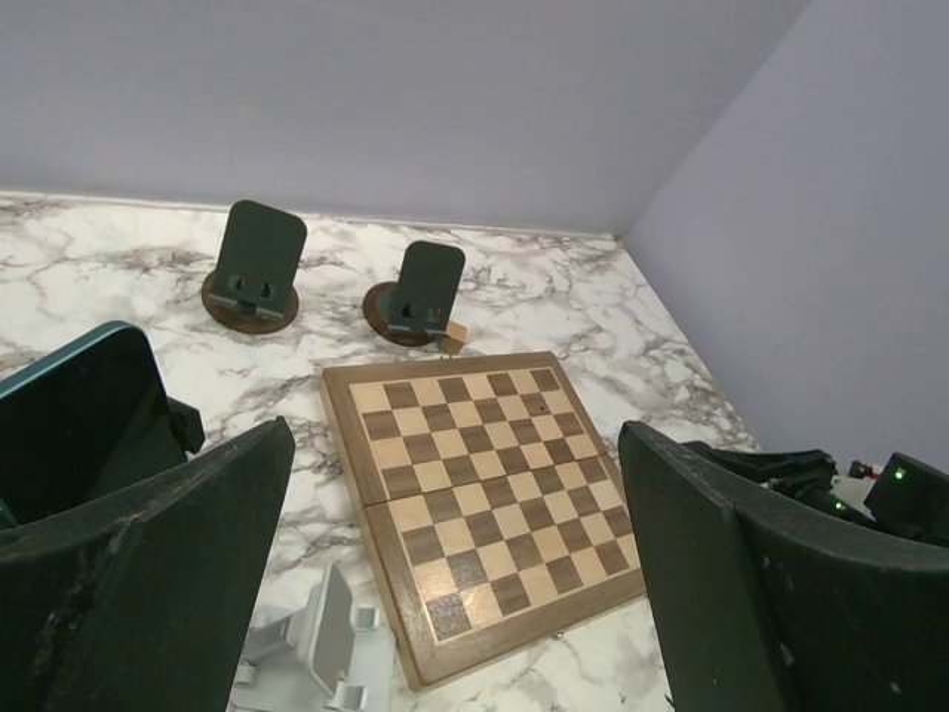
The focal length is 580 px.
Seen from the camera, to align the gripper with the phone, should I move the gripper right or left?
Left.
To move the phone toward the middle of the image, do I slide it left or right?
Right.
